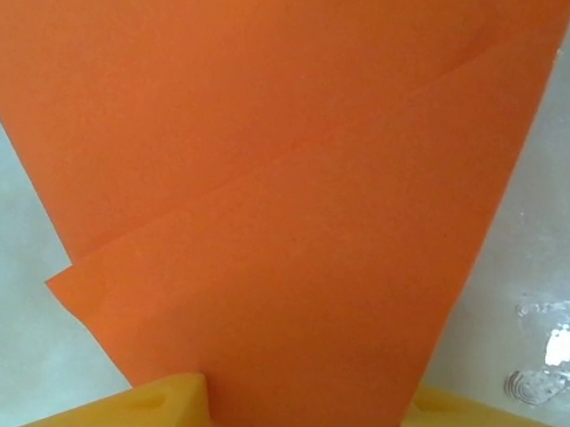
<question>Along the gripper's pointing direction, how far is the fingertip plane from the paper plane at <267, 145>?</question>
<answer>2 centimeters ahead.</answer>
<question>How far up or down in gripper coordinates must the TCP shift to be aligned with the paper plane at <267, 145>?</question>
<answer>It's 4 centimeters up in the gripper's frame.</answer>
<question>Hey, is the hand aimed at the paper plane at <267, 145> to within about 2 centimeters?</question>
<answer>nope</answer>
